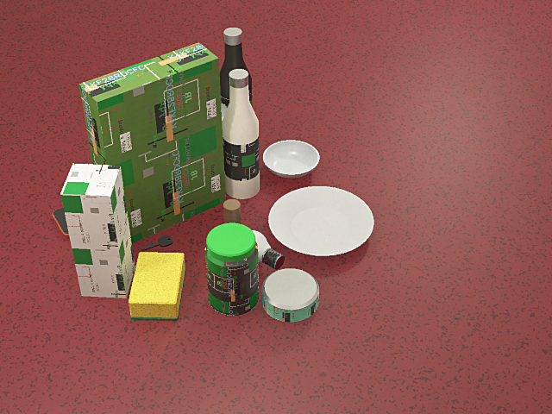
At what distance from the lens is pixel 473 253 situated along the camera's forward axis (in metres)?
1.421

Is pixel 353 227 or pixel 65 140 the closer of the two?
pixel 353 227

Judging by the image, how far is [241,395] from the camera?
1.209 m

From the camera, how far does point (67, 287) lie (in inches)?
53.68

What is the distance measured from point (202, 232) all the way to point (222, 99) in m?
0.251

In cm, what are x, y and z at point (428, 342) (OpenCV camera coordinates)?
(21.9, 19.5, 127.9)

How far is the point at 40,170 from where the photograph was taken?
1584 mm

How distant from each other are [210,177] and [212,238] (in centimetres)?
22.0

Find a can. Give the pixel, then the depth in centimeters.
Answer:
(290, 295), 130.2 centimeters

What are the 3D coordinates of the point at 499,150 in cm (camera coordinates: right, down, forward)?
(40.9, -10.3, 162.7)

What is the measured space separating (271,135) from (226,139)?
0.222m

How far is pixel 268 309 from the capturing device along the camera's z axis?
1307mm

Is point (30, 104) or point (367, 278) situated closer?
point (367, 278)

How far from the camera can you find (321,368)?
124.3 centimetres

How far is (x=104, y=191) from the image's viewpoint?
122.1 centimetres

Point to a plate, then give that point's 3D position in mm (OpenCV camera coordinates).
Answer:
(321, 221), at (75, 24, 1473)

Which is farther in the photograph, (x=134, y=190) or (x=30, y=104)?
(x=30, y=104)

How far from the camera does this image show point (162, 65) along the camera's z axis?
131.7 centimetres

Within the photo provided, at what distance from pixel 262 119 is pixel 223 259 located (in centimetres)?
52.2
